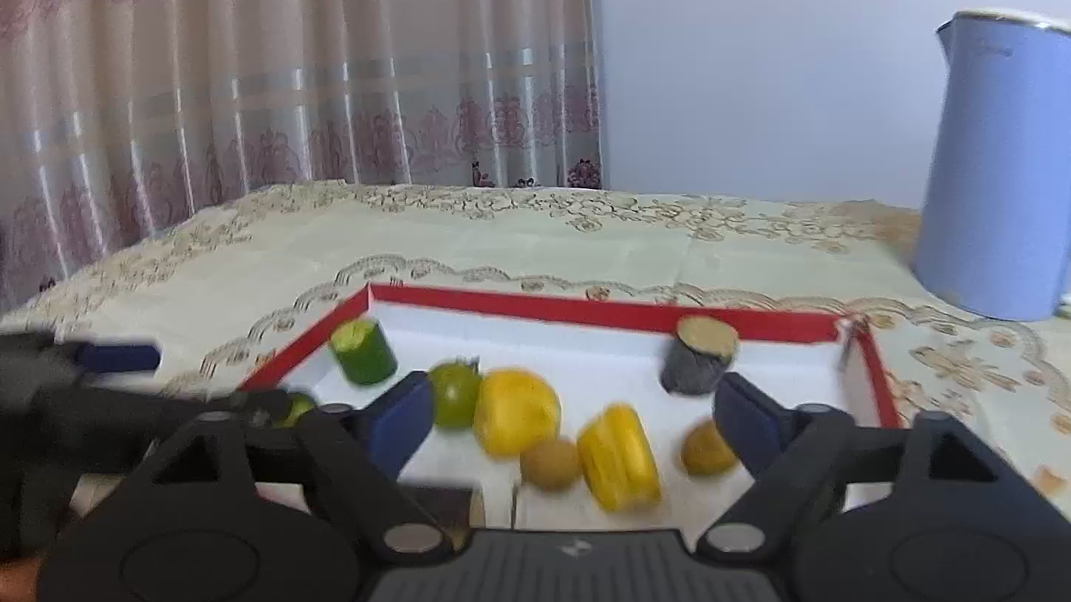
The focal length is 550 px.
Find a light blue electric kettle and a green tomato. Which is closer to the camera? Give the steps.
Light blue electric kettle: pixel (1007, 226), depth ~ 31.5 cm
Green tomato: pixel (453, 379), depth ~ 25.9 cm
Compare the depths: 25.9 < 31.5
Closer: green tomato
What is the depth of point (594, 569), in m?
0.05
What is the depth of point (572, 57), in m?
1.34
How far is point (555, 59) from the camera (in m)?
1.32
